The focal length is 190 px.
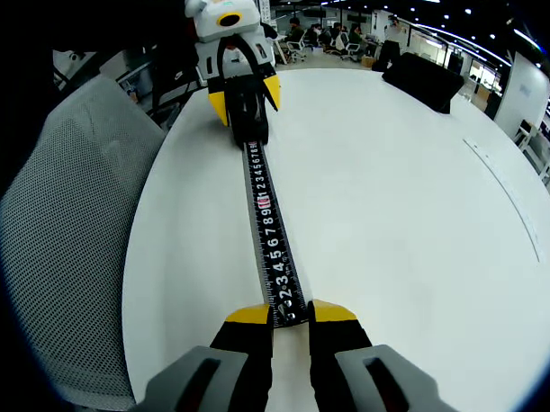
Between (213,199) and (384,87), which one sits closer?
(213,199)

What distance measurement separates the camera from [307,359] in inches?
3.78

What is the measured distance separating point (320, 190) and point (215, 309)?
142 mm

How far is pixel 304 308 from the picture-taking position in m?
0.108

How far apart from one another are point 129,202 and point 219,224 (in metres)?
0.169

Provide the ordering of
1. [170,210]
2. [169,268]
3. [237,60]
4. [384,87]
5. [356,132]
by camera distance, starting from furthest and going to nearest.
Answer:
1. [237,60]
2. [384,87]
3. [356,132]
4. [170,210]
5. [169,268]

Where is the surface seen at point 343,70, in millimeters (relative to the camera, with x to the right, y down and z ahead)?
(214, -447, 479)

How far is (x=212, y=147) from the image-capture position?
25.2 cm

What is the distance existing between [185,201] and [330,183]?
15.6cm

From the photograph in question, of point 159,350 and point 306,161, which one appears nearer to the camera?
point 159,350

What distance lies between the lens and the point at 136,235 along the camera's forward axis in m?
0.176

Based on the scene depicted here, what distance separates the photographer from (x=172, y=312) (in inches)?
4.88

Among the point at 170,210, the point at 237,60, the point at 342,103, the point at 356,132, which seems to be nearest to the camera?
the point at 170,210

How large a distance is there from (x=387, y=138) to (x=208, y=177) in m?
0.248

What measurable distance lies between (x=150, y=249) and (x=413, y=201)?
27.7cm

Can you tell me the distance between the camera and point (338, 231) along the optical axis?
15.3 centimetres

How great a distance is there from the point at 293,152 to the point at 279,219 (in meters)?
0.101

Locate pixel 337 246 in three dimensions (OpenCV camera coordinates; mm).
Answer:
(50, 33, 145)

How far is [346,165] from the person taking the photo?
0.201 meters

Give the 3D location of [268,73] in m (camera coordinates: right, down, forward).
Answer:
(-0.011, -0.171, 0.203)

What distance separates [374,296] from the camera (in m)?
0.117

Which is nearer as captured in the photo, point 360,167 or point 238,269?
point 238,269

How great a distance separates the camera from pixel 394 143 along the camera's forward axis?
0.222 m
